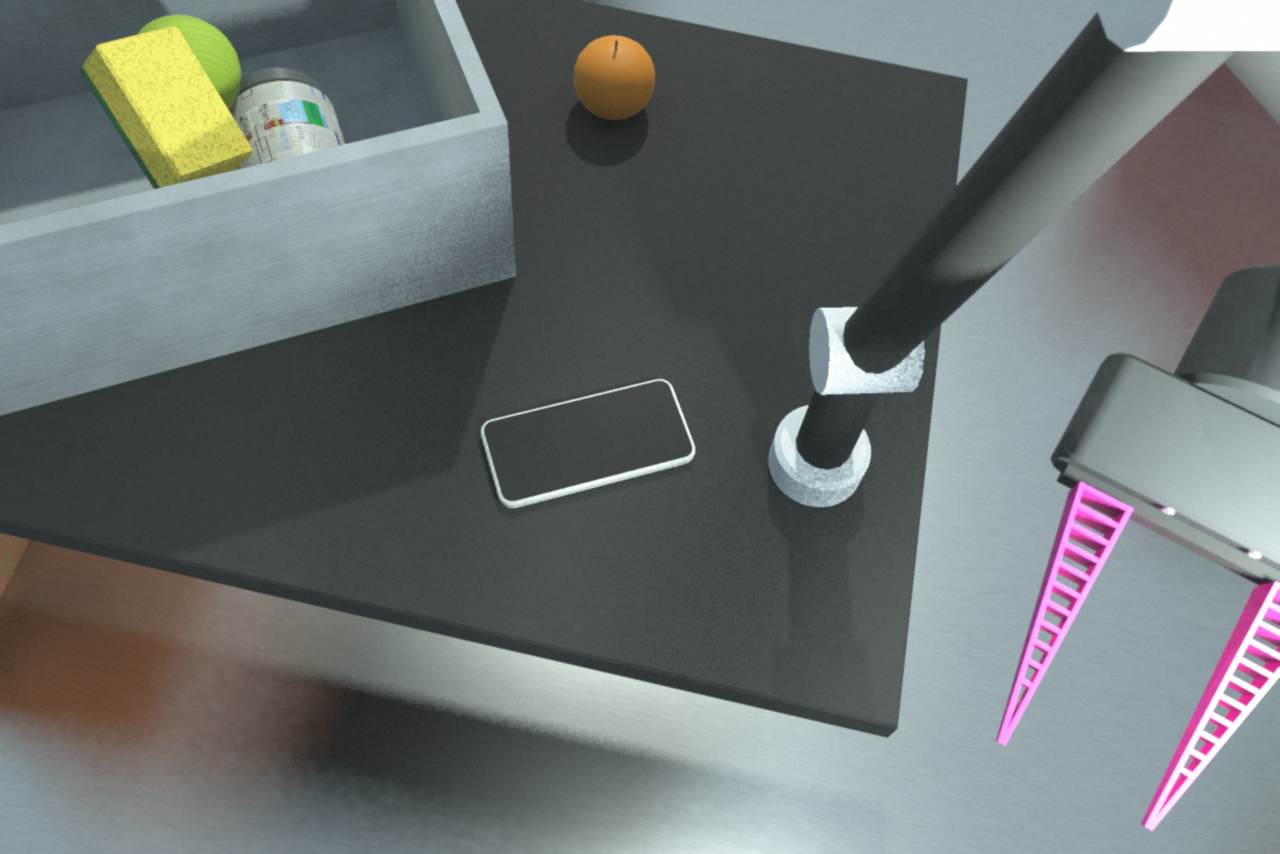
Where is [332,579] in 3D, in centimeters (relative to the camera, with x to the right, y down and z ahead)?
(-20.6, 10.2, 77.8)

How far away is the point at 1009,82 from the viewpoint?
6.762ft

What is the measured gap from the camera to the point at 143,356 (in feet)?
2.699

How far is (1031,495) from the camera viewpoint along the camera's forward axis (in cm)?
167.2

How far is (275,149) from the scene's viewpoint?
0.837 meters

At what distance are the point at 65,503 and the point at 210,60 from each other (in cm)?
32.5

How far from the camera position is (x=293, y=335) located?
865mm

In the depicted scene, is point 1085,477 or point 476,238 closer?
point 1085,477

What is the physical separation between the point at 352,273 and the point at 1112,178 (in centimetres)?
155.3

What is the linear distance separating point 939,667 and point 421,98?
39.57 inches

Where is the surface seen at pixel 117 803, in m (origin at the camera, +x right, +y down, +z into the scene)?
(-0.630, 0.454, 1.397)

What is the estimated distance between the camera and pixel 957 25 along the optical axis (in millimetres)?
2122

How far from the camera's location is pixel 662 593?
0.788 metres

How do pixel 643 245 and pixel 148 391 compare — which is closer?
pixel 148 391

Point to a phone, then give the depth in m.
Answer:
(586, 443), 0.829 m

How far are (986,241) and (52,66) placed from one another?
2.585ft

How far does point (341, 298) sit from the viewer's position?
84.8 centimetres

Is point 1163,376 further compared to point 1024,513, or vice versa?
point 1024,513
